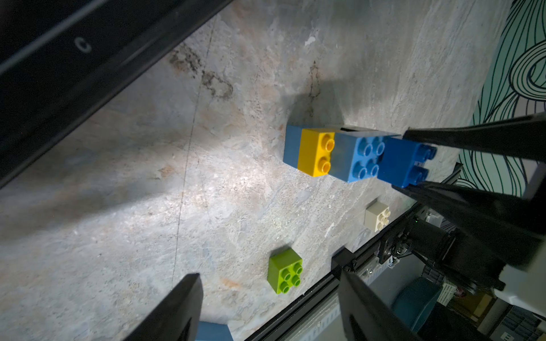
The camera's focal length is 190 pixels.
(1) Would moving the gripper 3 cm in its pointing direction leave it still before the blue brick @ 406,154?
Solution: Yes.
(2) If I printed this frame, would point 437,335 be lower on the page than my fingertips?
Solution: Yes.
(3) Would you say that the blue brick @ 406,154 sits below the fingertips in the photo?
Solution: No.
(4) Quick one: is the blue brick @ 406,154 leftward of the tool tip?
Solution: No.
